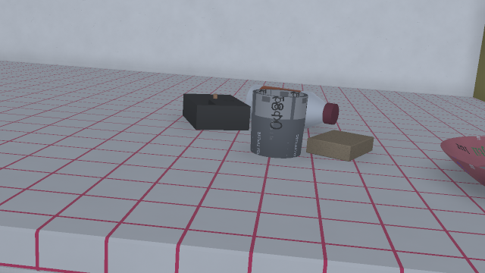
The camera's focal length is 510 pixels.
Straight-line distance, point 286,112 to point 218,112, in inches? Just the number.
6.1
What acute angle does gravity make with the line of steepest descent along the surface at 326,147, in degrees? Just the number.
0
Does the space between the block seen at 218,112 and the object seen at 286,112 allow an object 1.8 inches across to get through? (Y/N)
Y.
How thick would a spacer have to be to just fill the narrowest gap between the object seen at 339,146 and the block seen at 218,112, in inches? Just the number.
4.5
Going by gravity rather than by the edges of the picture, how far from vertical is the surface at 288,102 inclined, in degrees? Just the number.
1
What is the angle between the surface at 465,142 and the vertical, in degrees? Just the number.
48
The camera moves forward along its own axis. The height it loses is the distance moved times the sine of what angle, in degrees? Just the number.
12
